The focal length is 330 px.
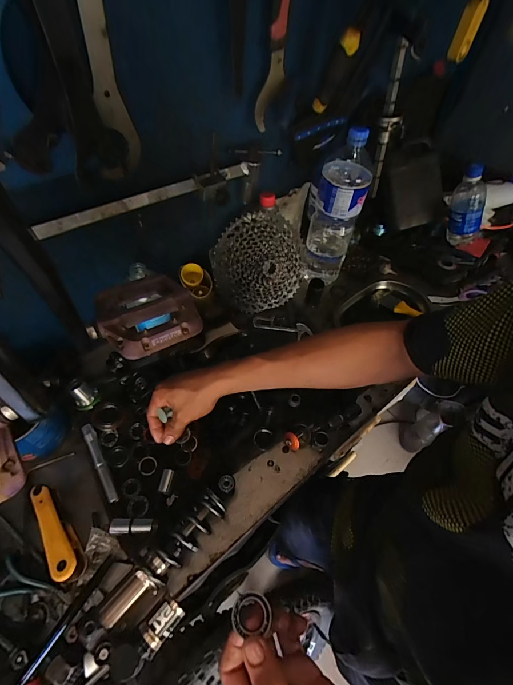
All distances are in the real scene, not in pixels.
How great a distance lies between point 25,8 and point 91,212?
7.61 inches

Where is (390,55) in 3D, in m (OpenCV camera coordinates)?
(0.226, -0.484, 0.553)

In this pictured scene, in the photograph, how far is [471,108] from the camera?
0.884 meters

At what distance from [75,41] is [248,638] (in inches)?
21.98

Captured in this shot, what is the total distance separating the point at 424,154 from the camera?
29.26 inches

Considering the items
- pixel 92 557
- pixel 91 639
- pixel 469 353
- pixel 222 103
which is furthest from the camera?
pixel 222 103

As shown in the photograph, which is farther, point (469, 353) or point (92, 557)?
point (92, 557)

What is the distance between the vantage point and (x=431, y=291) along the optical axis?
0.735 metres

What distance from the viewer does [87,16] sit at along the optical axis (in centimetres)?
33.2

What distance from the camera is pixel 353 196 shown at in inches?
22.68

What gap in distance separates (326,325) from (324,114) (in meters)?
0.381

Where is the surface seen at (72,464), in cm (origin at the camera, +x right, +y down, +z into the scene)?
(-28.6, 18.9, 50.9)

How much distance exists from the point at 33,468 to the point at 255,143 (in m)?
0.633

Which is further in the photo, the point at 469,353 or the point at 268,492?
the point at 268,492

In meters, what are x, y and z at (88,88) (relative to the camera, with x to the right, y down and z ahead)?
(-0.184, -0.277, 0.358)

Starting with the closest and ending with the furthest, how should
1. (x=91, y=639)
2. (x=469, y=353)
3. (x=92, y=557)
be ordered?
1. (x=469, y=353)
2. (x=91, y=639)
3. (x=92, y=557)

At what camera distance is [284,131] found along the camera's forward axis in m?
0.561

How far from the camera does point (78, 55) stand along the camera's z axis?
33.5 centimetres

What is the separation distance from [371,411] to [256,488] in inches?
9.32

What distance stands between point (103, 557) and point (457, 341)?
1.646ft

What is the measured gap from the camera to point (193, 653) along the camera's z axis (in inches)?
21.45

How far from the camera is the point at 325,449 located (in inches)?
20.55
